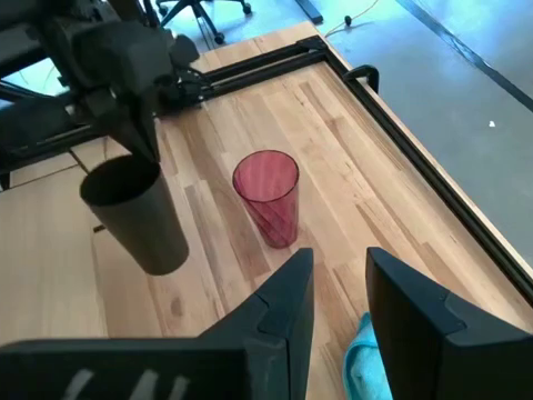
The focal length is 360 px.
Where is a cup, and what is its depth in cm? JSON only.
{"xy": [138, 217], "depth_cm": 35.8}
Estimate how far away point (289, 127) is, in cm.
76.1
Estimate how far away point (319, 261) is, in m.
0.58
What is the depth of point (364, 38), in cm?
244.6
